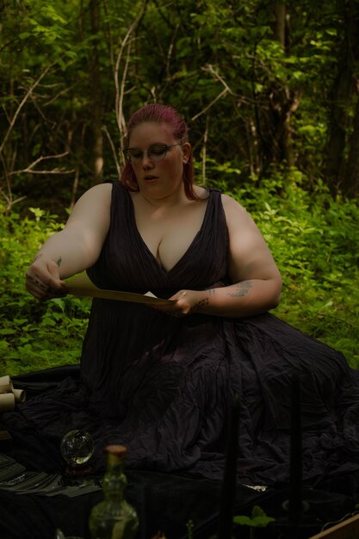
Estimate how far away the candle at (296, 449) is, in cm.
144.6
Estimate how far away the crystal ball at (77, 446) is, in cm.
274.2
